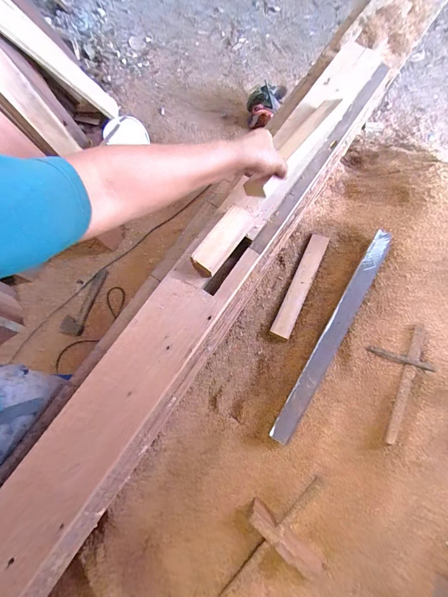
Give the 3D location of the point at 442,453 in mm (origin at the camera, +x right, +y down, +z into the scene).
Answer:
(534, 378, 741)

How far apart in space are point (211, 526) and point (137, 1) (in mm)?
2410

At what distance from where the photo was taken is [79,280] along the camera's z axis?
1.410m

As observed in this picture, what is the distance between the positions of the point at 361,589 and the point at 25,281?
1628 mm

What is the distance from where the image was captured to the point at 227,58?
1714 mm

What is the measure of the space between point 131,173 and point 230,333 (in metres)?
0.496

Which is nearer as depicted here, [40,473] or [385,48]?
[40,473]

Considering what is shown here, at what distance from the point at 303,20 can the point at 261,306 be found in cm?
184.9

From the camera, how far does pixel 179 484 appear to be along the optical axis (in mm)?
764

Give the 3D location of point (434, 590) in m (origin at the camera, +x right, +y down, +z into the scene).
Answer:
(0.466, 0.645, 0.671)

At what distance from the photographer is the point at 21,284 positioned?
1425 mm

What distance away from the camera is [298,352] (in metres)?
0.783

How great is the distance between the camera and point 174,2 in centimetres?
172.0

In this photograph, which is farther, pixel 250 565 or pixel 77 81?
pixel 77 81

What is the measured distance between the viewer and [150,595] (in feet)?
2.463

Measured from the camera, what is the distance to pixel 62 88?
4.623 feet

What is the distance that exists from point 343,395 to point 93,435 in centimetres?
56.7

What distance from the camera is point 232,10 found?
1771 millimetres

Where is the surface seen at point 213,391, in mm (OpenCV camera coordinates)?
(-27, 238, 774)

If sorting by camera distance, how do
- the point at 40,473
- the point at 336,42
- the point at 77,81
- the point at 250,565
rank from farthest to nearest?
the point at 77,81
the point at 336,42
the point at 250,565
the point at 40,473

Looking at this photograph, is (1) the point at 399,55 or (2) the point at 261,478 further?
(1) the point at 399,55

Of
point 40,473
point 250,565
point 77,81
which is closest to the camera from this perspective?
point 40,473

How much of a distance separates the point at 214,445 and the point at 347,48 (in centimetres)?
103.8
